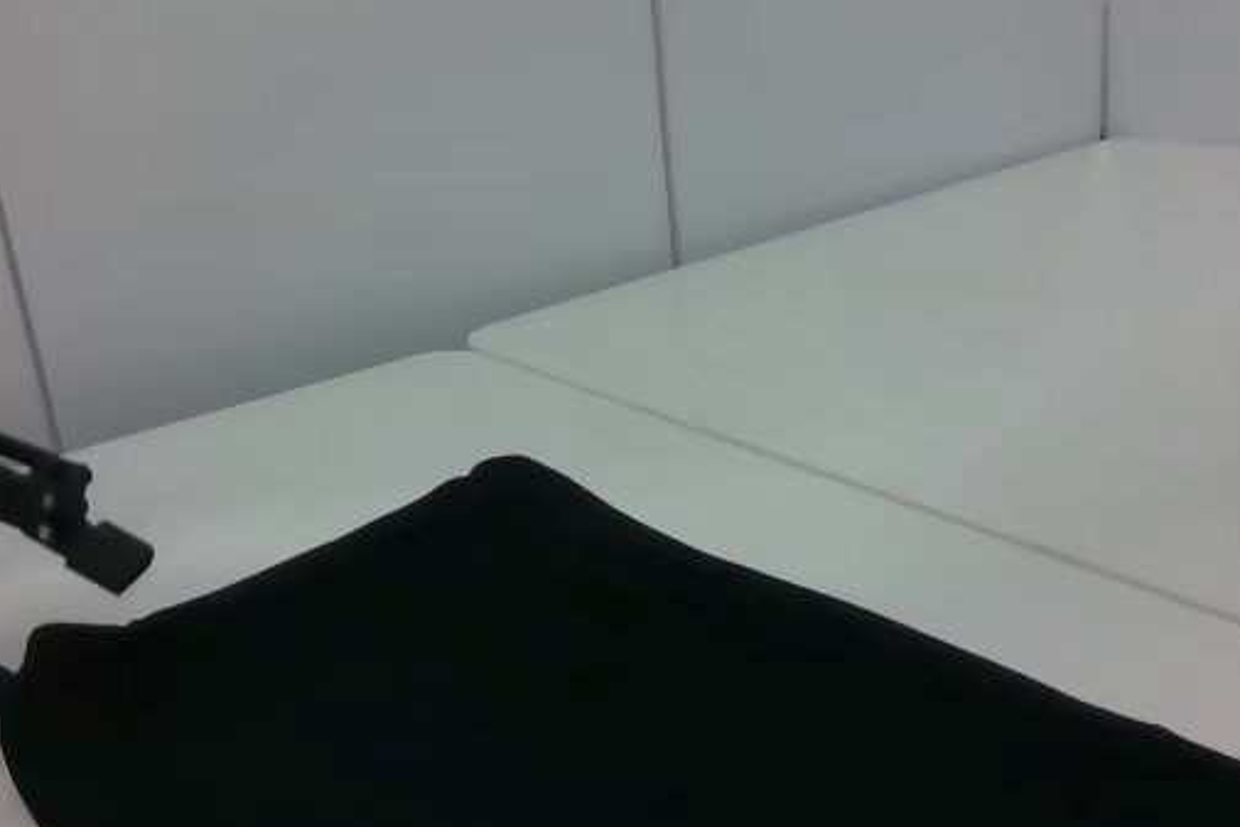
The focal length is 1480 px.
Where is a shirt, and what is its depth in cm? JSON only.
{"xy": [676, 757], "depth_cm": 42.1}
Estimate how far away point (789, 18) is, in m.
0.958
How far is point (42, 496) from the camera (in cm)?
44.3
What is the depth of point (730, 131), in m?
0.958
